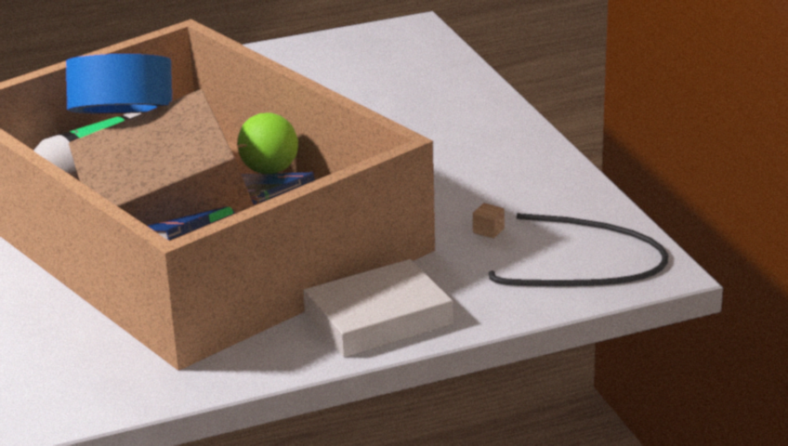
What's the depth to point <443, 229>? [m]

1.68m

What distance separates the box at <378, 308> from the camera? [m]

1.51m

From the camera's point of view, is point <219, 429> or point <331, 127> farther away?

point <331, 127>

